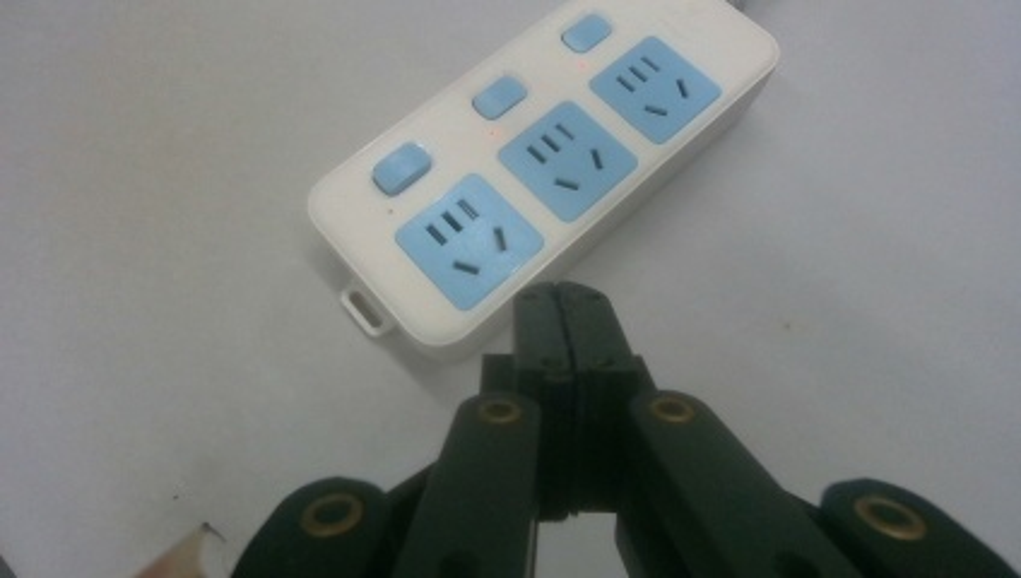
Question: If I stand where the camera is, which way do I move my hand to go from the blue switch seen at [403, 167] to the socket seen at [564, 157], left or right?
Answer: right

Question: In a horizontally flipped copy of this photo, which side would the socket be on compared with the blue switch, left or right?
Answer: left

